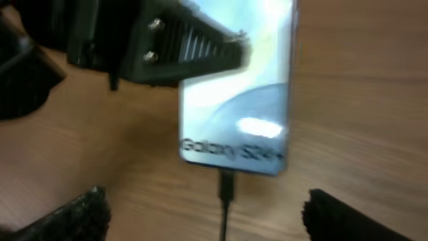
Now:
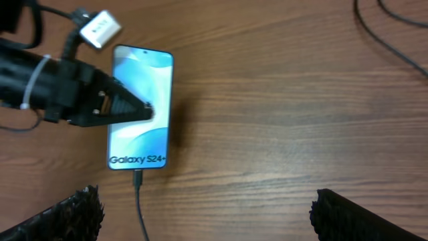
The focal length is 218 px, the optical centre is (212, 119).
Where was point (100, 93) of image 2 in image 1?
moved
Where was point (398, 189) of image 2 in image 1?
out of view
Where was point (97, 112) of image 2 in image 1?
moved
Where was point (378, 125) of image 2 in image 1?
out of view
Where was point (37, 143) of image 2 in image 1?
[91, 119]
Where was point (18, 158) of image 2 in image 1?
[69, 127]
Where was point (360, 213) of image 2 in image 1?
on the gripper
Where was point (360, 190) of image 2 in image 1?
out of view
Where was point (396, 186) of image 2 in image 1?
out of view
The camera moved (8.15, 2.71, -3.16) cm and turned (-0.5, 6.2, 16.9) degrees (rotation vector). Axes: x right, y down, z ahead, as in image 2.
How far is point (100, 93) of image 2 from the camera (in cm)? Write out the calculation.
In image 1: it moved, so can't triangulate
Depth: about 23.6 cm
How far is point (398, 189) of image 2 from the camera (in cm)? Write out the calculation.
In image 1: out of view, so can't triangulate
Depth: about 26.9 cm
